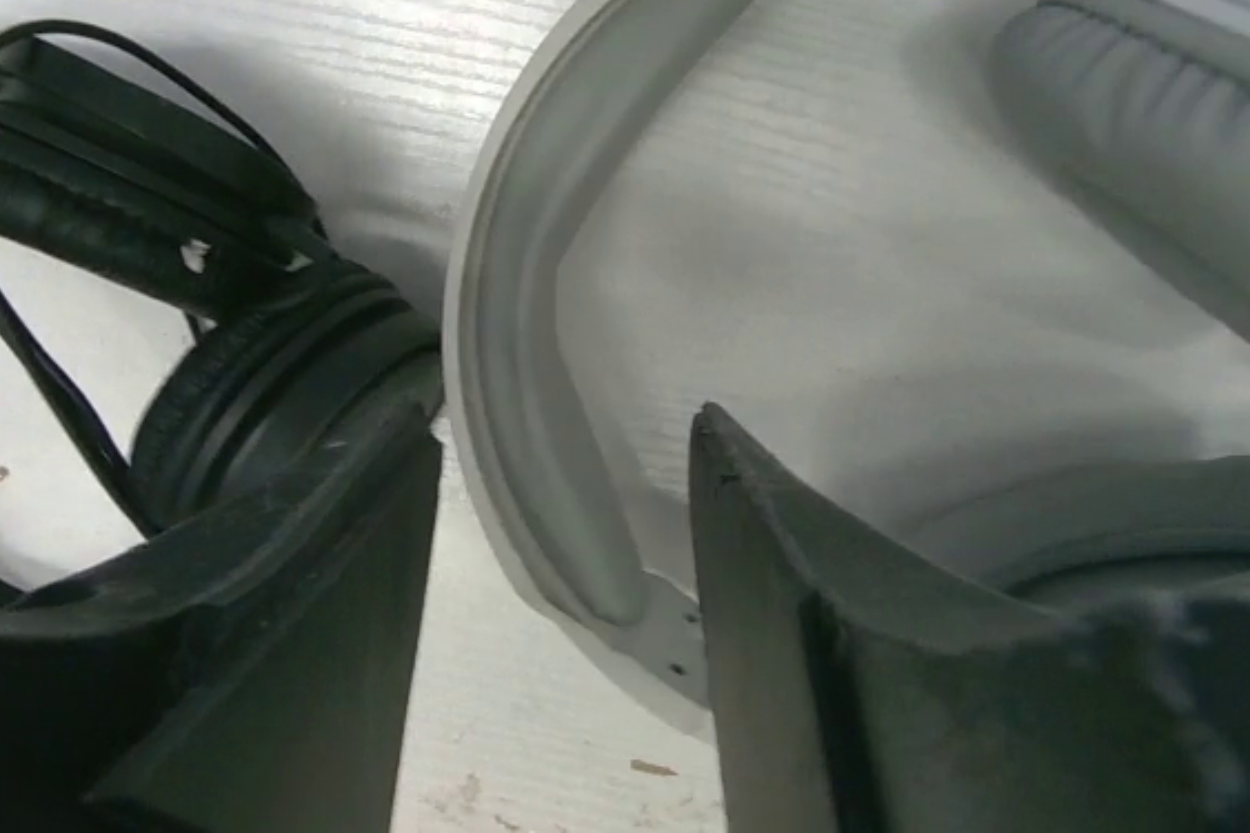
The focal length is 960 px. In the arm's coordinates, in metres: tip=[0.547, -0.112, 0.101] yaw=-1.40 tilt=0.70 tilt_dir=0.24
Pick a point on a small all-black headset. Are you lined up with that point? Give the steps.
Small all-black headset: pixel (61, 156)
Spot straight below the gripper: (589, 320)
Error right in the image ≈ -0.084 m
Error up in the image ≈ 0.040 m
Image right, in the arm's axes = (cos(yaw), sin(yaw)) = (cos(-1.40), sin(-1.40)) = (0.170, -0.985)
Image up, in the arm's axes = (-sin(yaw), cos(yaw)) = (0.985, 0.170)
Move = error right · image right + error up · image up = -0.084 · (0.170, -0.985) + 0.040 · (0.985, 0.170) = (0.025, 0.090) m
Target = tip + move = (0.547, -0.112) + (0.025, 0.090) = (0.572, -0.022) m
Length of the move = √(0.025² + 0.090²) = 0.093 m
Lined up (within 0.02 m)? 0.093 ≥ 0.02, so no
